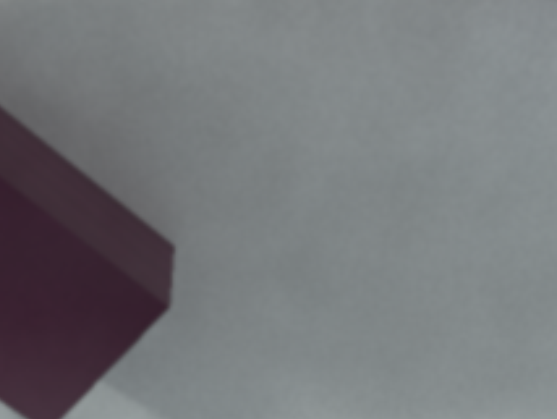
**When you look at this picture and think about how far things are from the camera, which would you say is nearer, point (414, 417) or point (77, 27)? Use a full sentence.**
Of point (77, 27) and point (414, 417), the one nearer the lens is point (77, 27).

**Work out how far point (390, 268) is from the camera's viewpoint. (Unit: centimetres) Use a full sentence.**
The z-distance from the camera to point (390, 268) is 12.4 cm.

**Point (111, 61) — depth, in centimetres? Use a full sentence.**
In this image, the depth of point (111, 61) is roughly 11.2 cm.

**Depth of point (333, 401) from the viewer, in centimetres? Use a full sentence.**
The photo places point (333, 401) at a depth of 13.0 cm.

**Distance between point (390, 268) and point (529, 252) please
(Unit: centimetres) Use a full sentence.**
The segment joining point (390, 268) and point (529, 252) has a length of 1.8 cm.

